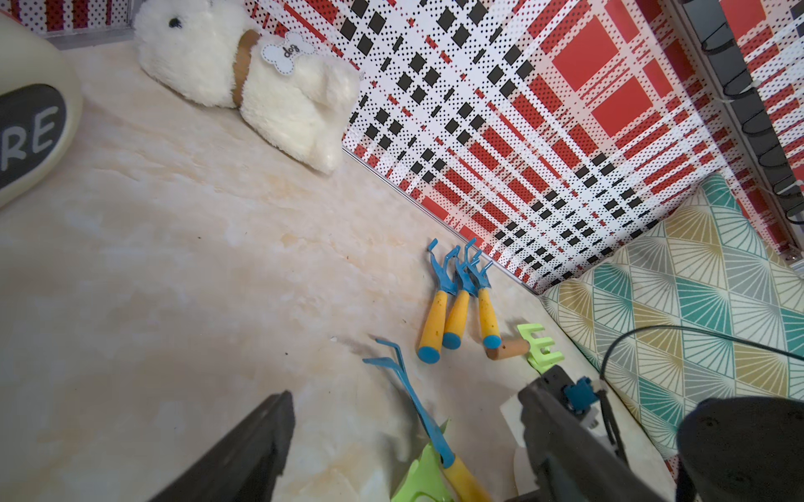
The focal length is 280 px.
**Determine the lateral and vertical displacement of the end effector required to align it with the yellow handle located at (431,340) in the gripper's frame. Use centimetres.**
2.9 cm right / 14.3 cm down

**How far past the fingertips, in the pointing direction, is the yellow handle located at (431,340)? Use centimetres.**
around 17.8 cm

